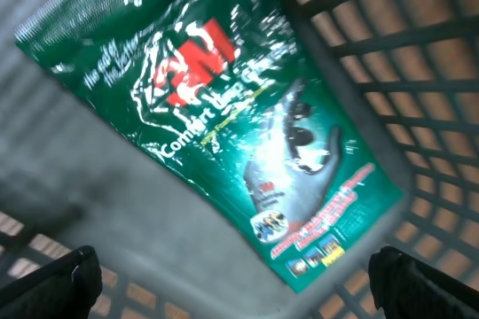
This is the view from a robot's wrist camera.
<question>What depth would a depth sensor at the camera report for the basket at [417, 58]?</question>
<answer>16.5 centimeters</answer>
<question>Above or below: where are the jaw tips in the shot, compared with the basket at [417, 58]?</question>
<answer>Below</answer>
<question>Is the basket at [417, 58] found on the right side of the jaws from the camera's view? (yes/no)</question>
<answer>Yes</answer>
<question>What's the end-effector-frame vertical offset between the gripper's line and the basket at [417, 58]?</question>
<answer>5.3 centimeters up</answer>
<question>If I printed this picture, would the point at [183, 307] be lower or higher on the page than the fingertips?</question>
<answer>Lower</answer>
